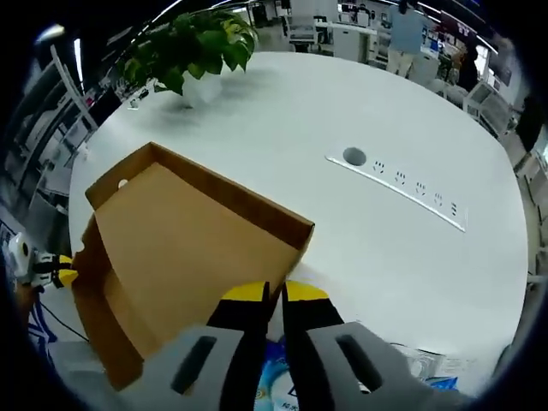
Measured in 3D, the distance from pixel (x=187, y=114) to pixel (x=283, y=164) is 36cm.
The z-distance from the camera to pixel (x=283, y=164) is 28cm.
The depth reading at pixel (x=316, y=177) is 26cm.
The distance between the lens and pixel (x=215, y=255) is 16cm.
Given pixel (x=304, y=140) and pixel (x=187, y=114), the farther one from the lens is pixel (x=187, y=114).
